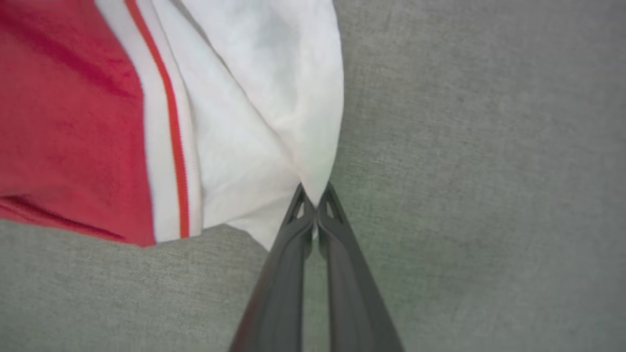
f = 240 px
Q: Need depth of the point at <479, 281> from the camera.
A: I'd estimate 126 millimetres.
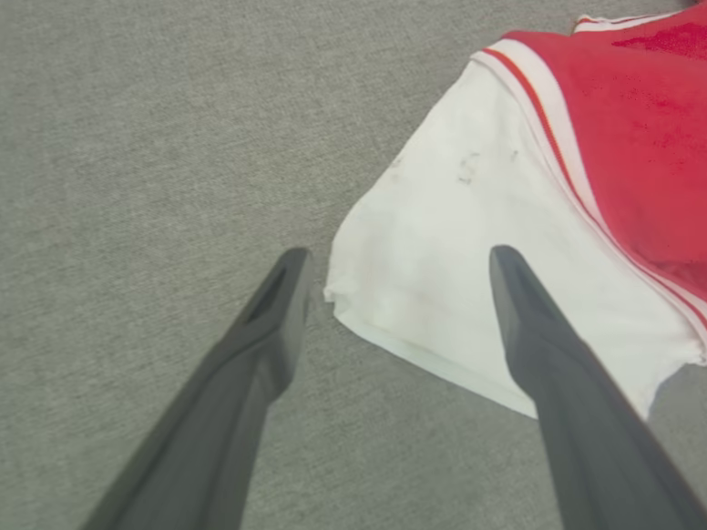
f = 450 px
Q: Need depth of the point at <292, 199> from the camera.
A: I'd estimate 185 millimetres.
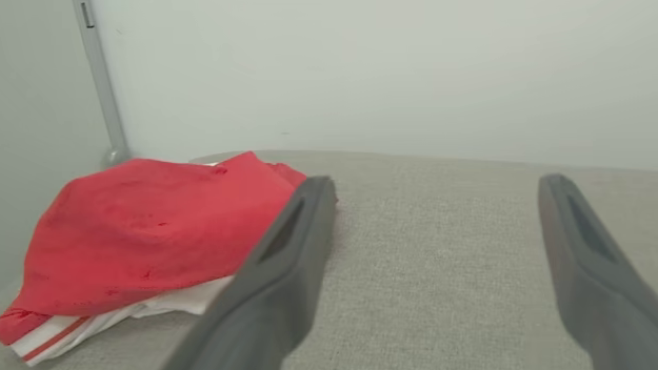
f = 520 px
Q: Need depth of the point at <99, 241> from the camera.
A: I'd estimate 319 millimetres.
